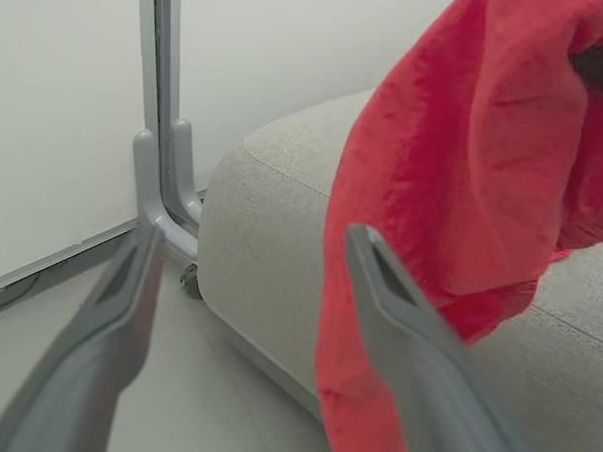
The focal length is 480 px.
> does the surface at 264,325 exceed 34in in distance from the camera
no
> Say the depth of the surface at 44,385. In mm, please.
66
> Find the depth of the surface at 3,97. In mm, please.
568
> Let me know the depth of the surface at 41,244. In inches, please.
27.8
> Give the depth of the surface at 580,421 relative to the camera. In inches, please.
13.4
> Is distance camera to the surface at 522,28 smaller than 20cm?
yes
